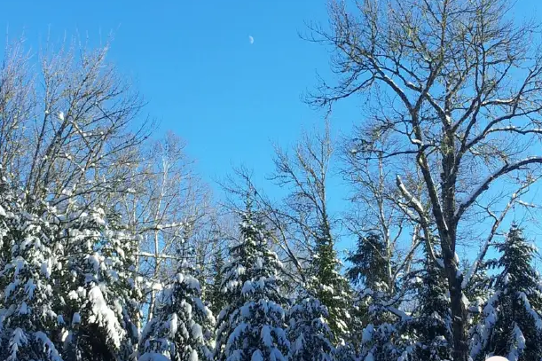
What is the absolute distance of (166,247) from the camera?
25849 millimetres

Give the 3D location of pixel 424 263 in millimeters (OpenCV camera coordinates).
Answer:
(4318, 2334, 15900)

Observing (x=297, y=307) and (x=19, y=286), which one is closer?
(x=19, y=286)

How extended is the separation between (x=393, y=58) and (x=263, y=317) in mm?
7032

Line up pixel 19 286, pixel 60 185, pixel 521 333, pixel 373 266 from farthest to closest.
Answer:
pixel 373 266 > pixel 60 185 > pixel 521 333 > pixel 19 286

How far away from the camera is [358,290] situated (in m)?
22.3

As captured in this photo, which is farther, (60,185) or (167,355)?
(60,185)

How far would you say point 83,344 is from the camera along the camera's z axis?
14.2 m

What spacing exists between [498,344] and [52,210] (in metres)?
12.2

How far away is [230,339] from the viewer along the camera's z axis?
1295 cm

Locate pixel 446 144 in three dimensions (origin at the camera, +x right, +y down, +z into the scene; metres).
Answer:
(4.02, -0.83, 12.76)

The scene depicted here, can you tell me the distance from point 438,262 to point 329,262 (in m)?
4.58

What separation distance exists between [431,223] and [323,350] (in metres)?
4.70

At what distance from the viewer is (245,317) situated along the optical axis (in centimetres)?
1317

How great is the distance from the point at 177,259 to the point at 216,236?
11.4m

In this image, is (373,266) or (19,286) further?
(373,266)

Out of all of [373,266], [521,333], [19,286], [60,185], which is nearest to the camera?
[19,286]

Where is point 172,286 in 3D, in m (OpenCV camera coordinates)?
(-2.40, 2.58, 13.93)

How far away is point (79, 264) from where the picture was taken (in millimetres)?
13859

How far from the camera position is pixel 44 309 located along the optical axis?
1188 cm

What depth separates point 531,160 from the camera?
40.4 ft

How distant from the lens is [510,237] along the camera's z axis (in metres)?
15.6

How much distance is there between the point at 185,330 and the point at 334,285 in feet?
21.4
